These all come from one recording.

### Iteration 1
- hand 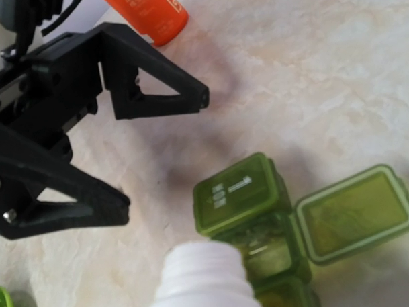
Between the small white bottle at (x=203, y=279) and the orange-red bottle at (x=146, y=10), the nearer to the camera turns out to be the small white bottle.

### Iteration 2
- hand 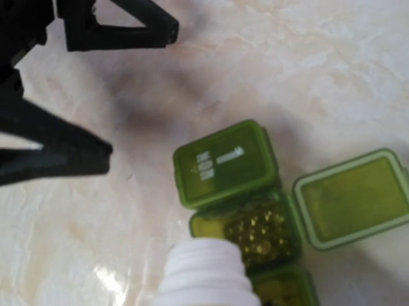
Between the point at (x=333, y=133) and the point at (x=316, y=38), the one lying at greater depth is the point at (x=316, y=38).
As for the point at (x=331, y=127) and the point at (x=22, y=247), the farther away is the point at (x=22, y=247).

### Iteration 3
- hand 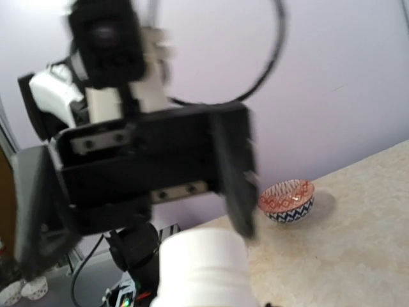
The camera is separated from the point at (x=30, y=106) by 0.48 metres.
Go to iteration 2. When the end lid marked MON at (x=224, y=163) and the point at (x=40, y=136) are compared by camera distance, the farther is the end lid marked MON at (x=224, y=163).
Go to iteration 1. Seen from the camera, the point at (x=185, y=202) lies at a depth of 0.20 metres.
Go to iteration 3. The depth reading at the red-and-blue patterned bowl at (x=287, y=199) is 0.68 metres.
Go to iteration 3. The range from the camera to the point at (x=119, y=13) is 0.15 metres.
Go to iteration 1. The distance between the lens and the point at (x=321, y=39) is 0.20 metres.
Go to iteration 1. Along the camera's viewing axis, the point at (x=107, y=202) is 0.13 metres out.
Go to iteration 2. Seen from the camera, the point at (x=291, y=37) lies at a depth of 0.17 metres.
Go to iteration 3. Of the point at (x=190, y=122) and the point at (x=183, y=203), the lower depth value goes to the point at (x=190, y=122).
